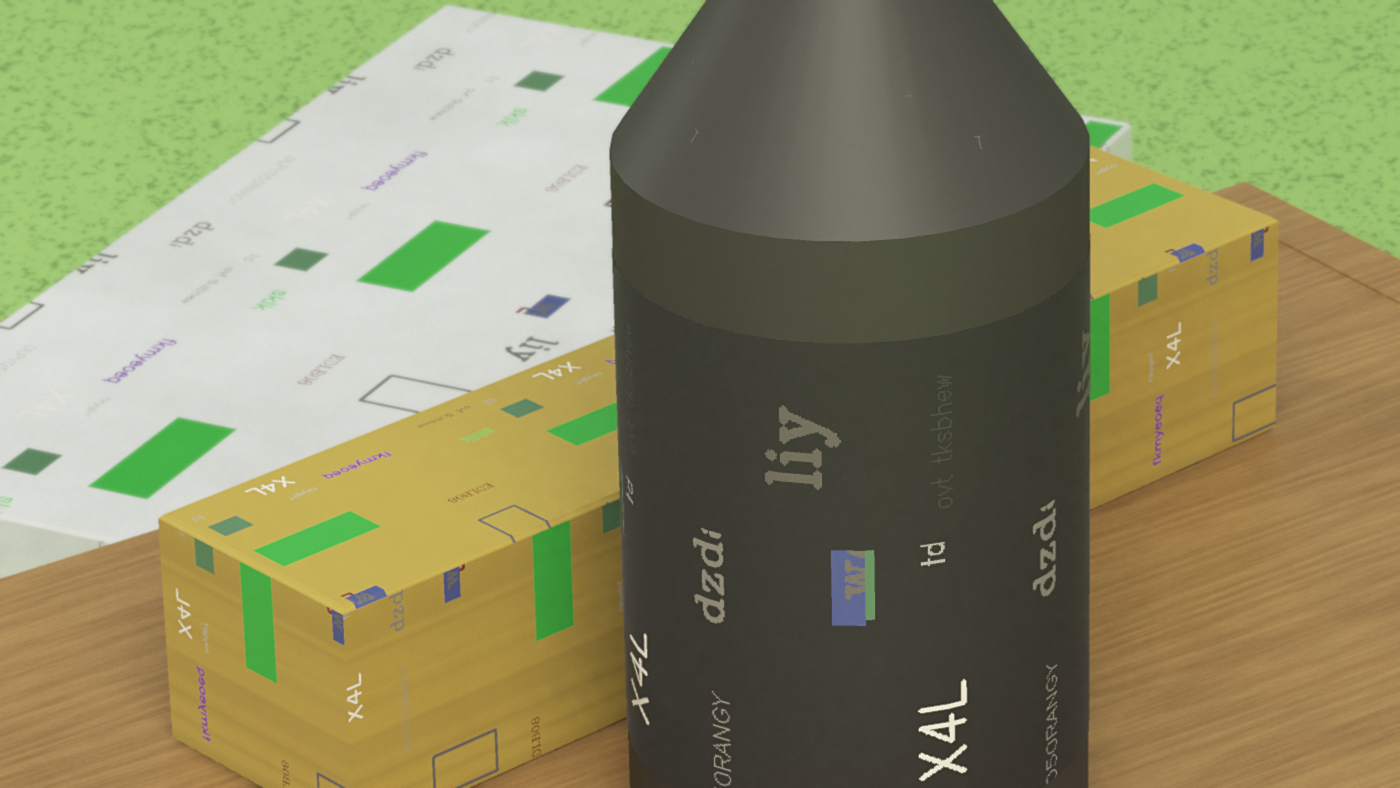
The camera depth at the point at (440, 57) is 5.1ft.
In the comparison between the point at (446, 263) and the point at (305, 545), the closer to the camera is the point at (305, 545).
The distance from the camera to the point at (199, 173) comes out to 5.4ft.
In the real scene, the point at (172, 357) and the point at (199, 173) are separated by 0.8ft, point to point.
